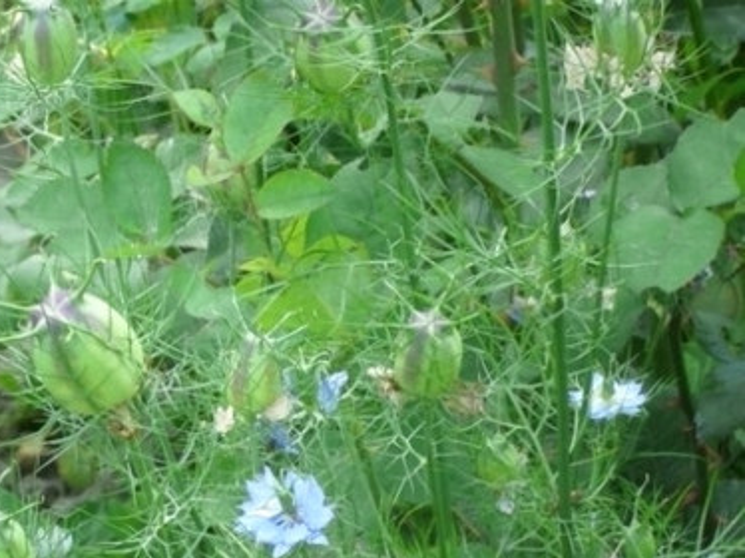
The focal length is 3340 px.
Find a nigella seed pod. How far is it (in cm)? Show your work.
Pixel: (86, 353)
Edge pixels: (48, 291), (120, 403)
Apparent size = sqrt((120 - 48)^2 + (403 - 291)^2) = 133 px
Real size: about 3.1 cm
Depth = focal length * real size / apparent size = 3340 * 3.1 / 133 = 77.8 cm
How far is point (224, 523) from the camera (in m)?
0.90
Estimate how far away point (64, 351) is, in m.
0.78
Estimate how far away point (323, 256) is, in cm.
102.5
